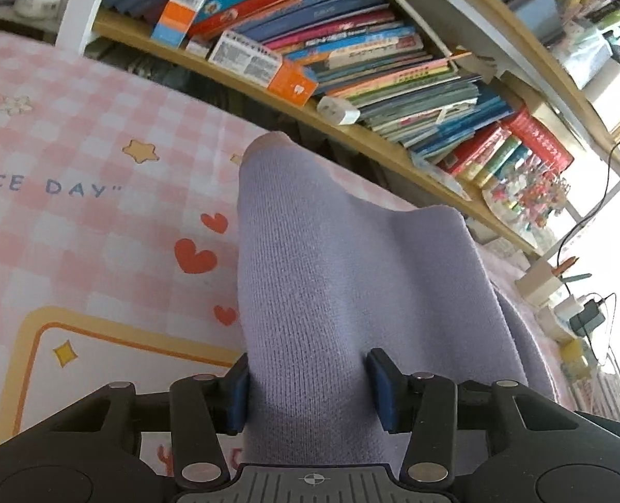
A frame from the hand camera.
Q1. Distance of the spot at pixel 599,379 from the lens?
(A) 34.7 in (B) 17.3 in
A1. B

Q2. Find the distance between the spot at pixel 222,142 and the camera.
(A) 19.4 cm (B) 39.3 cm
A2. B

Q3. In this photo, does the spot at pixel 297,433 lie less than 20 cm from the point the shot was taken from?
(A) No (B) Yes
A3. B

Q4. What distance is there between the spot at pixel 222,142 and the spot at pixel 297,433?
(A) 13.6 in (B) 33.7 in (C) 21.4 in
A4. A

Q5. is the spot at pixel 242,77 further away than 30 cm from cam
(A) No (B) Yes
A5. B

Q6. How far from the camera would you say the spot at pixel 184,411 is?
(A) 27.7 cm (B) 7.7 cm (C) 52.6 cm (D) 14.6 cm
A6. B

